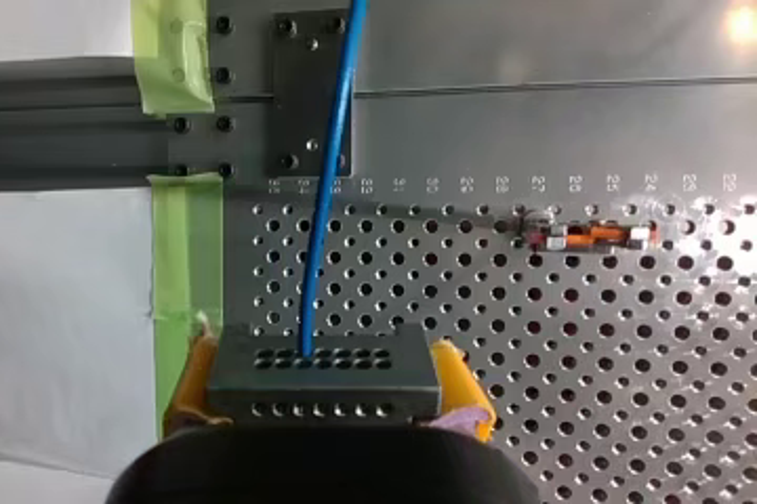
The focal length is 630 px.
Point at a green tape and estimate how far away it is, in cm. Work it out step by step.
Location: (171, 45)
Endpoints: (136, 59), (207, 54)
Size in the image = sqrt((207 - 136)**2 + (59 - 54)**2) = 71 px
True size ~ 4.6 cm
Depth = focal length * true size / size in the image = 630 * 4.6 / 71 = 40.8 cm
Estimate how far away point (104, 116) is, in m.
0.430
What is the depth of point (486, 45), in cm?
36.9
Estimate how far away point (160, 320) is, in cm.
42.9
